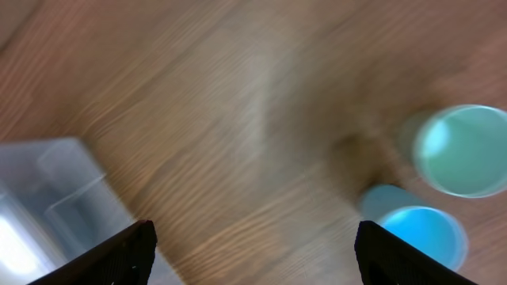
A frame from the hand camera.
the blue cup at pixel [428, 229] camera distance	9.9 in
the green cup at pixel [455, 138] forward distance from tips along the gripper's axis	7.0 in
sideways alignment to the green cup at pixel [455, 138]	8.5 in to the right
